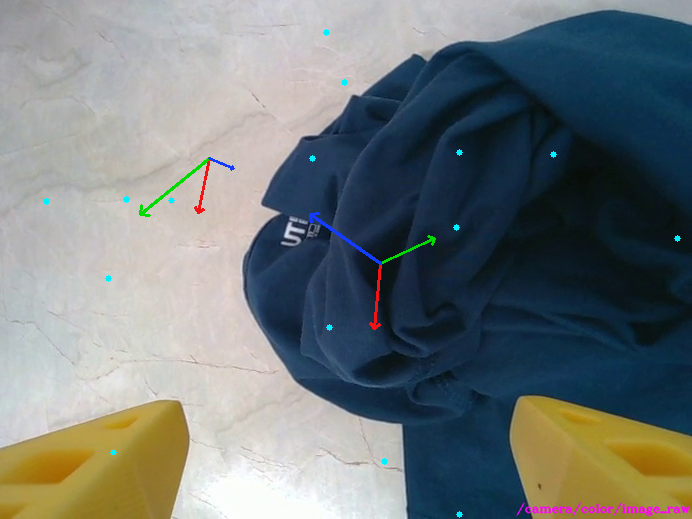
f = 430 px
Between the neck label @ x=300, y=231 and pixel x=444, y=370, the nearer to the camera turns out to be pixel x=444, y=370.
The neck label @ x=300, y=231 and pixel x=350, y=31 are 15.1 centimeters apart.
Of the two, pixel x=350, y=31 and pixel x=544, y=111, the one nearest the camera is pixel x=544, y=111.
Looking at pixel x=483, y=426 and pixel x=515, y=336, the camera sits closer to pixel x=515, y=336.
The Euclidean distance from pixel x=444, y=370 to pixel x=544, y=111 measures 10.9 centimeters.
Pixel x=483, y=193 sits 15.1 centimeters from the camera.
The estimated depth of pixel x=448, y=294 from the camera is 15.5 centimeters.
